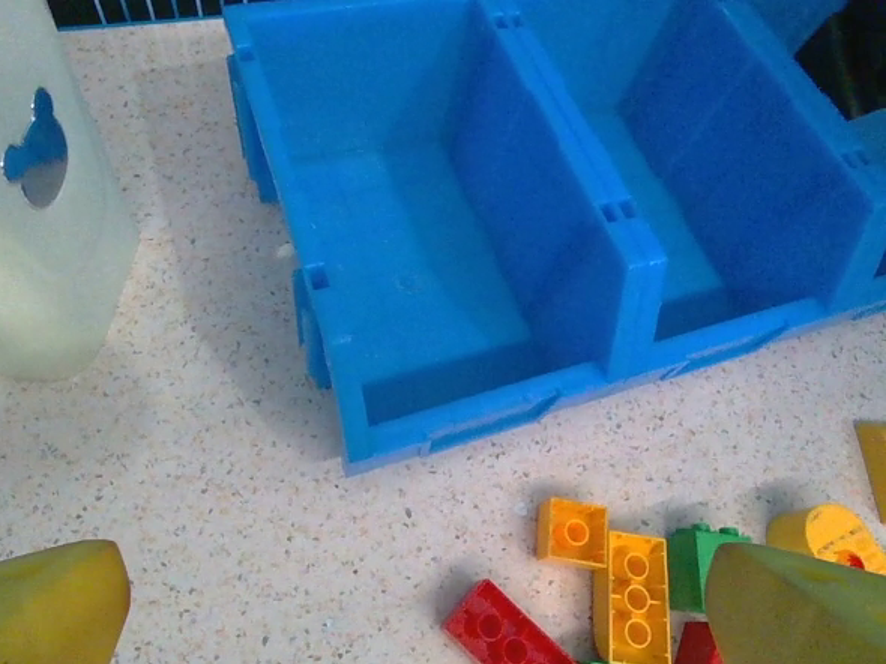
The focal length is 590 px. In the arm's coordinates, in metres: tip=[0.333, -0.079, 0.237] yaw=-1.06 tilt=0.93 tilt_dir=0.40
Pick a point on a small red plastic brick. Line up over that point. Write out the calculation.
Small red plastic brick: pixel (490, 627)
Going straight down, the gripper lands at: (349, 621)
Error right in the picture ~ 0.067 m
Error up in the picture ~ -0.002 m
Picture right, in the arm's axes = (cos(yaw), sin(yaw)) = (cos(-1.06), sin(-1.06)) = (0.489, -0.872)
Picture up, in the arm's axes = (-sin(yaw), cos(yaw)) = (0.872, 0.489)
Move = error right * picture right + error up * picture up = 0.067 * (0.489, -0.872) + (-0.002) * (0.872, 0.489) = (0.031, -0.059) m
Target = tip + move = (0.333, -0.079) + (0.031, -0.059) = (0.364, -0.138) m
Distance to move = sqrt(0.031**2 + (-0.059)**2) = 0.067 m
Lined up before the move (within 0.02 m)? 0.067 >= 0.02, so no
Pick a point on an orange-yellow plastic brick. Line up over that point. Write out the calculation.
Orange-yellow plastic brick: pixel (631, 589)
Going straight down, the gripper lands at: (349, 621)
Error right in the picture ~ 0.143 m
Error up in the picture ~ 0.016 m
Picture right, in the arm's axes = (cos(yaw), sin(yaw)) = (cos(-1.06), sin(-1.06)) = (0.489, -0.872)
Picture up, in the arm's axes = (-sin(yaw), cos(yaw)) = (0.872, 0.489)
Move = error right * picture right + error up * picture up = 0.143 * (0.489, -0.872) + 0.016 * (0.872, 0.489) = (0.084, -0.117) m
Target = tip + move = (0.333, -0.079) + (0.084, -0.117) = (0.417, -0.196) m
Distance to move = sqrt(0.084**2 + (-0.117)**2) = 0.144 m
Lined up before the move (within 0.02 m)? 0.144 >= 0.02, so no
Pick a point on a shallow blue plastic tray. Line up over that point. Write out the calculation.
Shallow blue plastic tray: pixel (553, 203)
Going straight down, the gripper lands at: (349, 621)
Error right in the picture ~ 0.093 m
Error up in the picture ~ 0.200 m
Picture right, in the arm's axes = (cos(yaw), sin(yaw)) = (cos(-1.06), sin(-1.06)) = (0.489, -0.872)
Picture up, in the arm's axes = (-sin(yaw), cos(yaw)) = (0.872, 0.489)
Move = error right * picture right + error up * picture up = 0.093 * (0.489, -0.872) + 0.200 * (0.872, 0.489) = (0.220, 0.017) m
Target = tip + move = (0.333, -0.079) + (0.220, 0.017) = (0.553, -0.062) m
Distance to move = sqrt(0.220**2 + 0.017**2) = 0.221 m
Lined up before the move (within 0.02 m)? 0.221 >= 0.02, so no
